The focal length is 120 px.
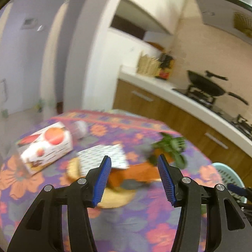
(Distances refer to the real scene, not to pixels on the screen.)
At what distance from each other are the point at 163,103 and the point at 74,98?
553 millimetres

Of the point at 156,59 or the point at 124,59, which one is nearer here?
the point at 124,59

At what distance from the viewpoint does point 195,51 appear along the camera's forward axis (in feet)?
2.657

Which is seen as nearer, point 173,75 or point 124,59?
point 124,59

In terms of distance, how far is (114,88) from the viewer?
791 mm

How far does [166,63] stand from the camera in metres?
0.913

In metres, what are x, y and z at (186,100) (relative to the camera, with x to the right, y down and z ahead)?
(0.286, -0.126, 0.507)

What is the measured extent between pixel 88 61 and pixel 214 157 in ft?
2.681

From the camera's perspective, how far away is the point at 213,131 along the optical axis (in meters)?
0.453

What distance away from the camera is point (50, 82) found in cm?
70.5

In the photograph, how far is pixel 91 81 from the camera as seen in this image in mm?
618

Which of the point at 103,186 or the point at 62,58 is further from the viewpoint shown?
the point at 62,58

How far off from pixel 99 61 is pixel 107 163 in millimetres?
621

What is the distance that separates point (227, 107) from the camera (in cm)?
76.1

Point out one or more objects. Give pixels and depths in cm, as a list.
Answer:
- orange paper [134, 174]: 19.4 cm
- carton [45, 147]: 17.7 cm

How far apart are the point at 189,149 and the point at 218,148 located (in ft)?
0.872

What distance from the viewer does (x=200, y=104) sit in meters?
0.533

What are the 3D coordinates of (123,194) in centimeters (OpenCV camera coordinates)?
(-0.6, 11.6, 18.1)
